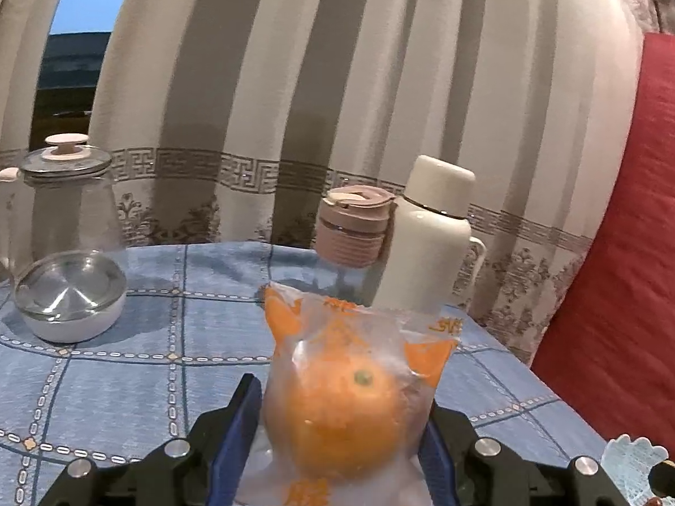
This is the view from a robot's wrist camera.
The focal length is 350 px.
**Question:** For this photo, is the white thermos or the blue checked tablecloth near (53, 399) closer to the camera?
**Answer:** blue checked tablecloth

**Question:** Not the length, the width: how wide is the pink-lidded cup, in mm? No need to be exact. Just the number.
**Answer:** 87

